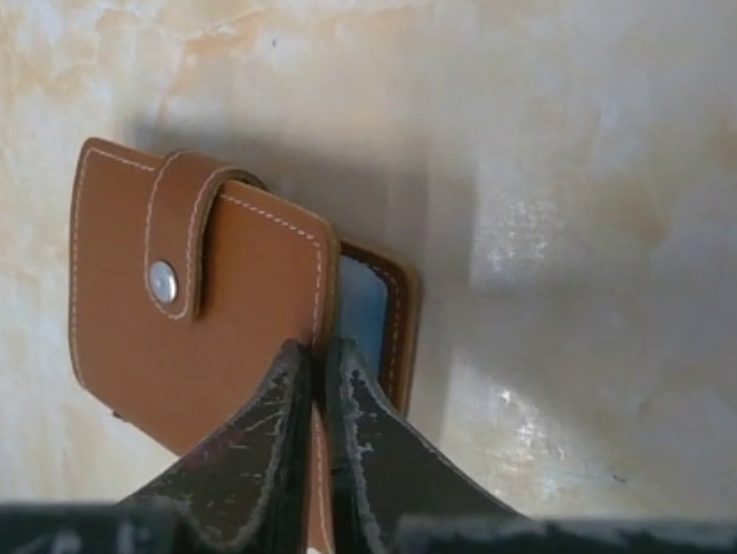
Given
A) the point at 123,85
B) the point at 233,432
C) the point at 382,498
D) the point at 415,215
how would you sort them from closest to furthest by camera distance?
the point at 382,498, the point at 233,432, the point at 415,215, the point at 123,85

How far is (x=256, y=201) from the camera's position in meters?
0.151

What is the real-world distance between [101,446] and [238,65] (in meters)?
0.144

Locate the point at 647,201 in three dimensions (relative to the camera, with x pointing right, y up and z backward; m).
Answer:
(0.043, 0.012, -0.122)

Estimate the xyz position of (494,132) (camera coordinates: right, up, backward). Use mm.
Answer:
(22, 25, -137)

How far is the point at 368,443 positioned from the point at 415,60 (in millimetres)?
79

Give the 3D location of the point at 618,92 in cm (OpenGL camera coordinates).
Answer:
(3.9, 2.9, -12.1)

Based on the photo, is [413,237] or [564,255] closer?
[564,255]

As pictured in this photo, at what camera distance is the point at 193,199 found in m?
0.159

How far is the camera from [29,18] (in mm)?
234

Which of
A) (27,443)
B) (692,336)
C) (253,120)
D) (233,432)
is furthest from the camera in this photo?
(27,443)

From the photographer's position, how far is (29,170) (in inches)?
9.98

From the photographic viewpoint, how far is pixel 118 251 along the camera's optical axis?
18.8cm

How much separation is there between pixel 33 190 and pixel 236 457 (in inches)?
7.83

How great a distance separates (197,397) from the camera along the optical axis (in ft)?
0.570

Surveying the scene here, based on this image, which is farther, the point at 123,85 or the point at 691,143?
the point at 123,85

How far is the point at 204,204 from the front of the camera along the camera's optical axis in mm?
159

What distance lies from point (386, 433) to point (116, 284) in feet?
0.377

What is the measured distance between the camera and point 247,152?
7.12 inches

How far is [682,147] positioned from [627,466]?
0.054 metres

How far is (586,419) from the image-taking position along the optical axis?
0.450ft

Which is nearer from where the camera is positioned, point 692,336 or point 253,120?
point 692,336
